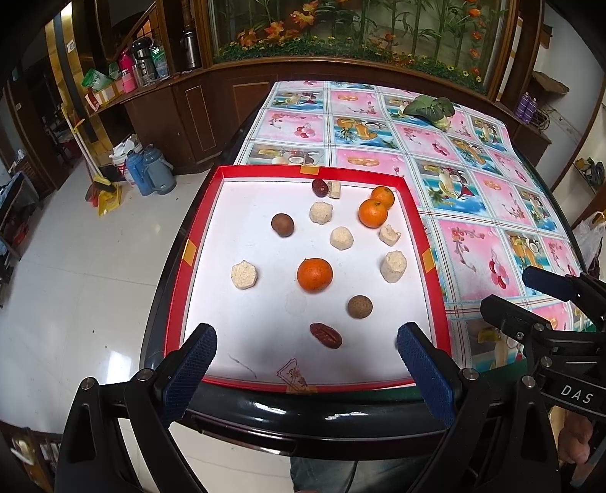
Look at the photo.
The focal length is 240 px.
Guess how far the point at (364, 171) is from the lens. about 0.322 m
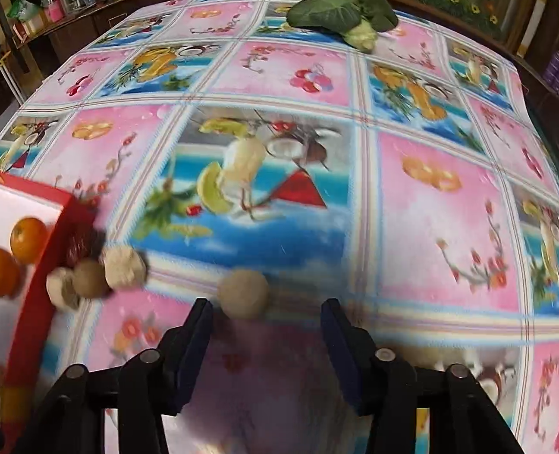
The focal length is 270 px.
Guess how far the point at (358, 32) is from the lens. about 0.249 m
